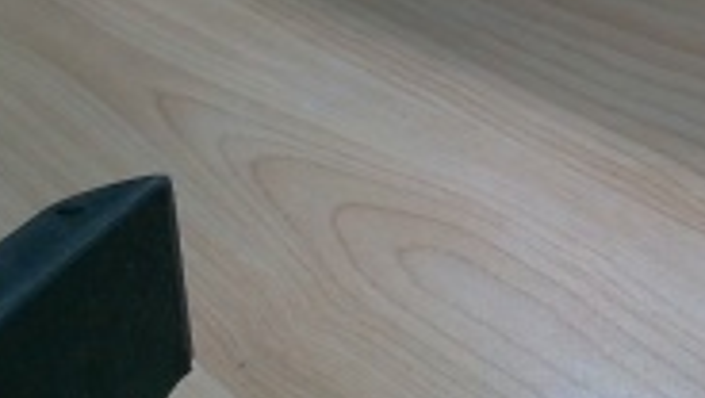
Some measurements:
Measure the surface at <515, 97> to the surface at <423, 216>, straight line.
The distance is about 7.2cm.

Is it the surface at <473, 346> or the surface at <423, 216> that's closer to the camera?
The surface at <473, 346>, it seems.

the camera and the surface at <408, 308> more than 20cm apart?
Yes

